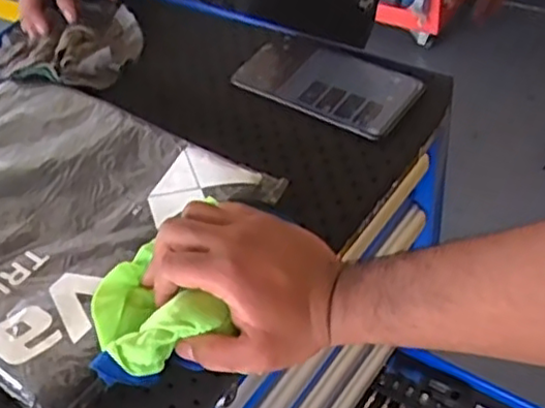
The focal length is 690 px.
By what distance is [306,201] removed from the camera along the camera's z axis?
20.93 inches

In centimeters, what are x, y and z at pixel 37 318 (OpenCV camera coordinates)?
(-16.5, 8.1, 47.8)

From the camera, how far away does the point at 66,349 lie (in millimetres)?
451

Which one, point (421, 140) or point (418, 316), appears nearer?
point (418, 316)

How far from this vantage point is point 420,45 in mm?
2221

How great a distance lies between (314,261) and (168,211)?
0.139 m

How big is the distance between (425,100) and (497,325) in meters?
0.269

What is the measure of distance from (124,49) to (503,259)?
47.8cm

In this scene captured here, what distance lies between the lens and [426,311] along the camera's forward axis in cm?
38.4

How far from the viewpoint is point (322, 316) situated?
0.434 m

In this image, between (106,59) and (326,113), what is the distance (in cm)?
22.9

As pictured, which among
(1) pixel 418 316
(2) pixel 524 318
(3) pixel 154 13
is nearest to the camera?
(2) pixel 524 318

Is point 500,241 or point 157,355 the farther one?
point 157,355

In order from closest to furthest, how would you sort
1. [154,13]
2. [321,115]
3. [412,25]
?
1. [321,115]
2. [154,13]
3. [412,25]

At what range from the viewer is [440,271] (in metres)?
0.384

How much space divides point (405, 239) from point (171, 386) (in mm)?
348

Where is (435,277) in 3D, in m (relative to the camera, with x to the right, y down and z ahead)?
(0.092, 0.041, 0.384)

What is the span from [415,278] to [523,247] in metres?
0.065

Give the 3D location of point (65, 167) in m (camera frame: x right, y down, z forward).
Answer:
(-0.171, -0.029, 0.574)

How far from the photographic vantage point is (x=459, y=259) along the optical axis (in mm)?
380

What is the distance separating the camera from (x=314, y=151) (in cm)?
57.7

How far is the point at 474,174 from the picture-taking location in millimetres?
1836

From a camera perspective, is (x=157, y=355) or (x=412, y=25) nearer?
(x=157, y=355)
